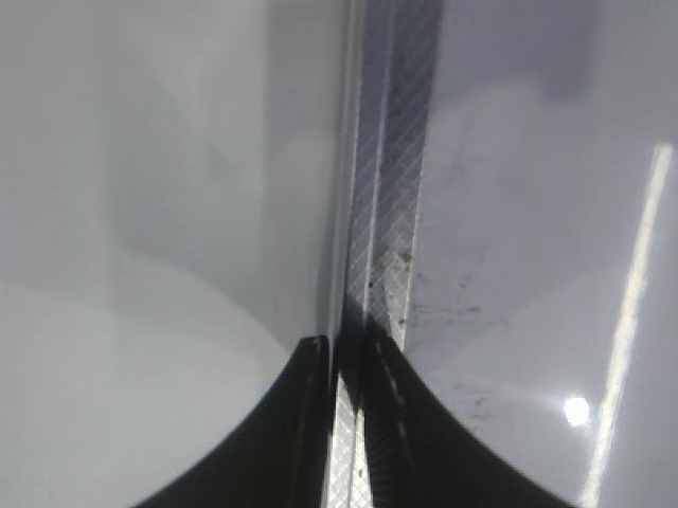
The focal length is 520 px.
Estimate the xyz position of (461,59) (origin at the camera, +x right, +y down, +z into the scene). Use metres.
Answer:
(0.025, -0.036, 0.106)

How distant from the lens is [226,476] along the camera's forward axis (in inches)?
2.61

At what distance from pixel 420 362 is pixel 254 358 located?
3.9cm

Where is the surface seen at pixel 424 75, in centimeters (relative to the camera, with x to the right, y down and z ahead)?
(1.7, -3.2, 10.5)

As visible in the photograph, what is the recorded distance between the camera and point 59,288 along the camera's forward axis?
0.350 feet

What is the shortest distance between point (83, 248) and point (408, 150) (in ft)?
0.226

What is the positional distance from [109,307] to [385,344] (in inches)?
2.29

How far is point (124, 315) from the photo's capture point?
111 mm

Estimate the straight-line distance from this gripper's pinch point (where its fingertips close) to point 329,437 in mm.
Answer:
17

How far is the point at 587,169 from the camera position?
4.63 inches

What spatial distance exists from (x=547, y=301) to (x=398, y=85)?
0.207 feet

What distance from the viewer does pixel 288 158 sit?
10.7cm

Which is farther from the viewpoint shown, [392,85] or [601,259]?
[601,259]

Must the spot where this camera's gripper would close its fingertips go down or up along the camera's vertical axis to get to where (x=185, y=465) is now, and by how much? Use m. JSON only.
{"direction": "down", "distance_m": 0.022}

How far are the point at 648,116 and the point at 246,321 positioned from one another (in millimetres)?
100

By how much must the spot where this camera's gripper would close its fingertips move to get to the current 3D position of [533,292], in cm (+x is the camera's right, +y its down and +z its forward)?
(4.4, -1.8, 0.4)

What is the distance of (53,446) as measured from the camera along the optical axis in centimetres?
11.6

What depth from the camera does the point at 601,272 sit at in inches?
4.96

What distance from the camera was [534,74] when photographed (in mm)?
110

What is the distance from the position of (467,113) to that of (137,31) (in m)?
0.066

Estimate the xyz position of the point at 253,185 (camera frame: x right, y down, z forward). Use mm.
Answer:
(-18, -11, 108)

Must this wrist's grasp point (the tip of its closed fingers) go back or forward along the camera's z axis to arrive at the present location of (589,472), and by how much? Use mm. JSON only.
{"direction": "forward", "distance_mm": 23}

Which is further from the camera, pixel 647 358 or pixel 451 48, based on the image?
pixel 647 358

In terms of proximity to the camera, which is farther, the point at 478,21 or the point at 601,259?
the point at 601,259

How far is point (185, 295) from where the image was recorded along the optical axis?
11.2cm
